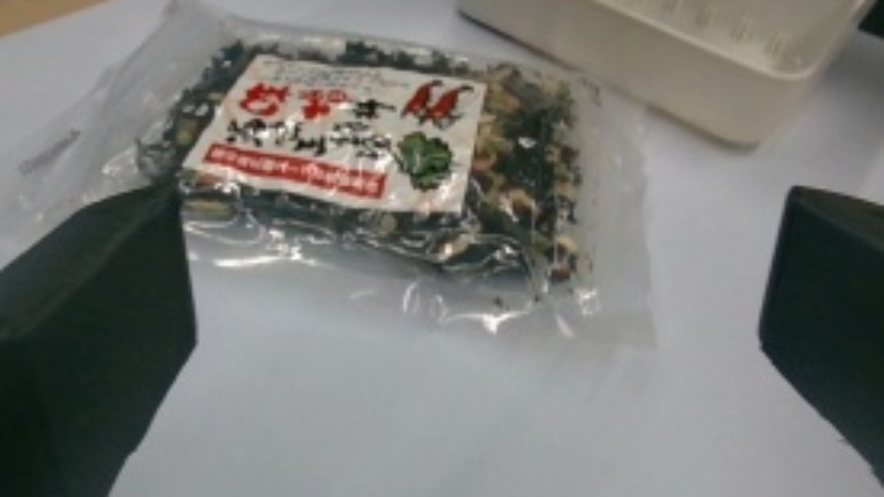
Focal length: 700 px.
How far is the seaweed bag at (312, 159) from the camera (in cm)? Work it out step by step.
Physical size ≈ 27.3 cm
Endpoints: (70, 112), (638, 224)
Size in the image = √((638 − 70)² + (224 − 112)²) = 579 px
Distance = focal length × physical size ÷ size in the image = 700 × 27.3 ÷ 579 = 33.0 cm
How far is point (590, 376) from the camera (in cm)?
26.7
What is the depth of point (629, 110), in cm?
37.9
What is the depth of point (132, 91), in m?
0.334
